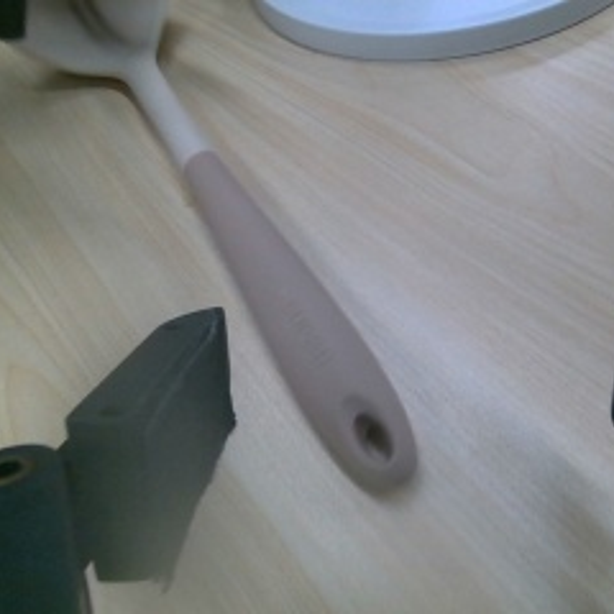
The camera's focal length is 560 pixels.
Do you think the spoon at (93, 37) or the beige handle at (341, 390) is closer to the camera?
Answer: the beige handle
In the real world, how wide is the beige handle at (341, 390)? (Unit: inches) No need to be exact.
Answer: 1 inch
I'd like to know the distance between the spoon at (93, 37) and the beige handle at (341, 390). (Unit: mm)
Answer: 214 millimeters
